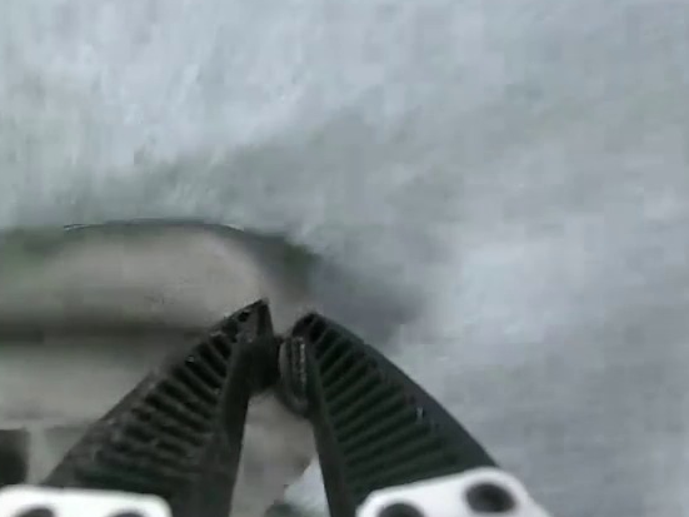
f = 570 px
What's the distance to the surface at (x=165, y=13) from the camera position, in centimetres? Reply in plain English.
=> From the lens, the surface at (x=165, y=13) is about 15.8 centimetres away.
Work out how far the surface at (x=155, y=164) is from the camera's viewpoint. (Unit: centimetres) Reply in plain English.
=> Along the camera's viewing axis, the surface at (x=155, y=164) is 17.2 centimetres out.
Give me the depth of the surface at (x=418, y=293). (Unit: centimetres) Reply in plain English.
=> The surface at (x=418, y=293) is at a depth of 18.6 centimetres.
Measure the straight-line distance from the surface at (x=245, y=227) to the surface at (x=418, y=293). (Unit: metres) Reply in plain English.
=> The Euclidean distance from the surface at (x=245, y=227) to the surface at (x=418, y=293) measures 0.060 metres.
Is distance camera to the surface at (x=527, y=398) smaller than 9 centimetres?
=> Nope
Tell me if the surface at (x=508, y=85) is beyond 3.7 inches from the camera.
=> Yep
